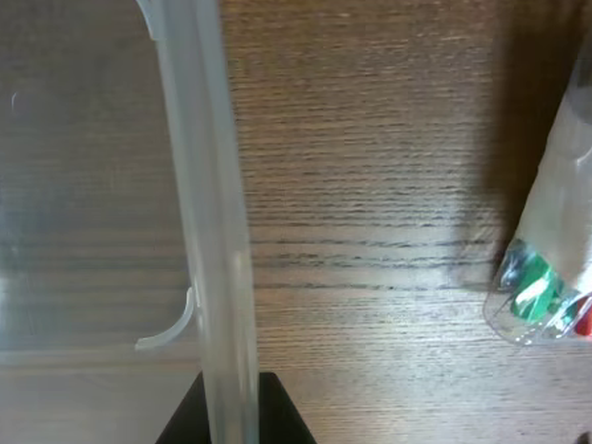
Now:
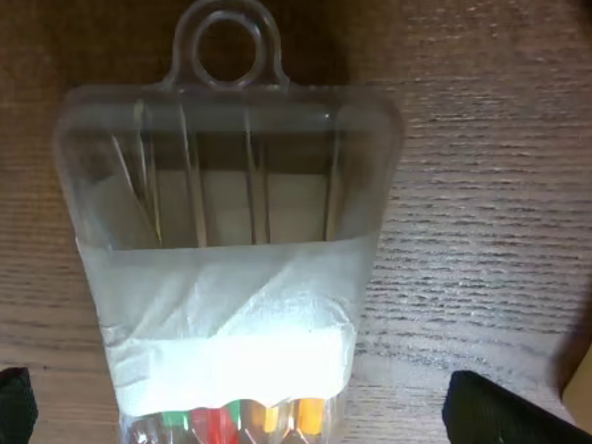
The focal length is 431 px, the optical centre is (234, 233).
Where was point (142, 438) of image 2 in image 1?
[559, 320]
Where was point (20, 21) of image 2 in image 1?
out of view
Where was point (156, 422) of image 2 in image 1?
[580, 303]
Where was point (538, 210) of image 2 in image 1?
out of view
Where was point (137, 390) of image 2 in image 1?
out of view
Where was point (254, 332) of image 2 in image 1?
out of view
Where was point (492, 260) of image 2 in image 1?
out of view
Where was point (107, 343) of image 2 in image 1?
out of view
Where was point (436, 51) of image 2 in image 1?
out of view
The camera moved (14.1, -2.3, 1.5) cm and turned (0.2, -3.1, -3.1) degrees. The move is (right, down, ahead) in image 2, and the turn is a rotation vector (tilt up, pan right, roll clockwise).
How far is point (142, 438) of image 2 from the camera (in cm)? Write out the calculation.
Same point in image 1: (559, 320)
Lens distortion: small
Without the rotation = (559, 320) rotated by (-0.2, 3.1, 3.1) degrees = (592, 344)
Shift in x = 592 − 142 = 450 px
Pixels from centre = 592 − 234 = 358 px
Depth = (focal length × move right − pixels from centre × move ahead) / shift = (431 × 14.1 − 358 × 1.5) / 450 = (6077.1 − 537) / 450 = 5540.1 / 450 = 12.3 cm
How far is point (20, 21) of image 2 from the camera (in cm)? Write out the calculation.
Same point in image 1: out of view, so can't triangulate
Estimated depth ≈ 10.5 cm
